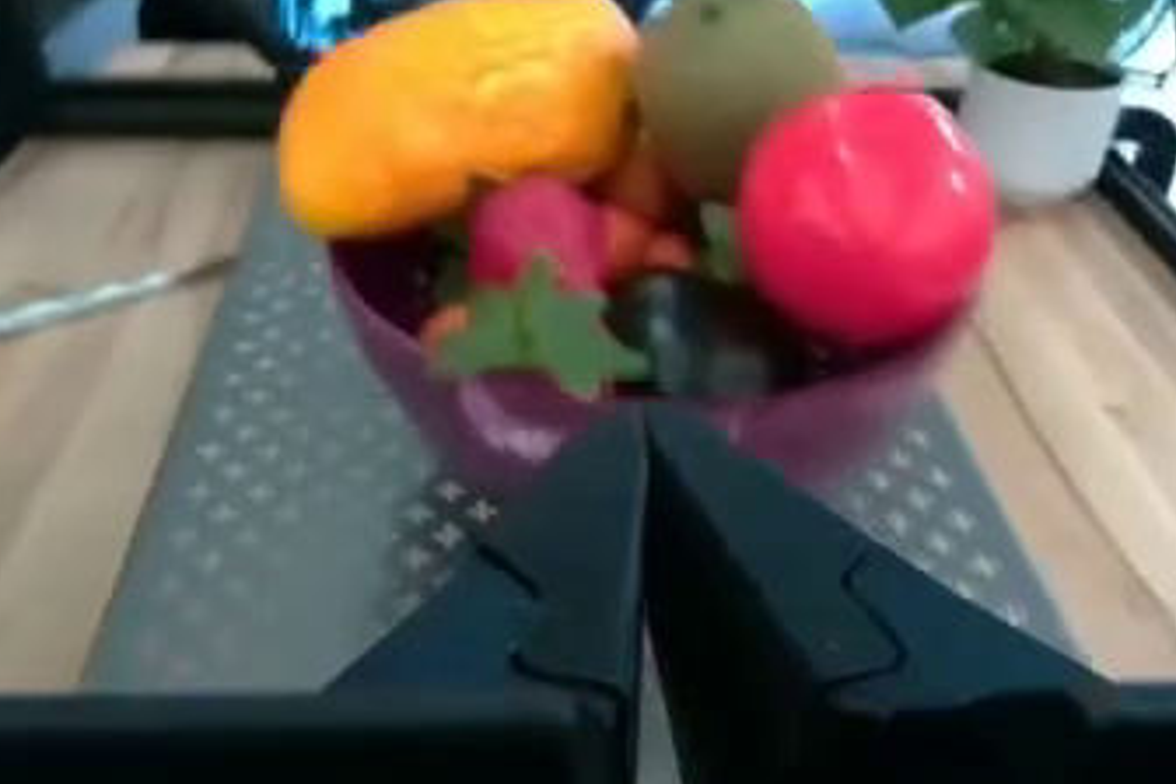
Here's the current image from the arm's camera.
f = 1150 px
What width must the gripper clear to close on the red ball seen at (866,194)? Measure in inches. No need to be exact. Don't use digits. Answer: two inches
what depth is the purple bowl at
Measure in inches. No need to be exact. Don't use digits. Answer: eight inches
Tell me the distance from the viewpoint to the red ball seen at (866,194). Measure in inches. No need to be exact. Don't use digits. Answer: nine inches
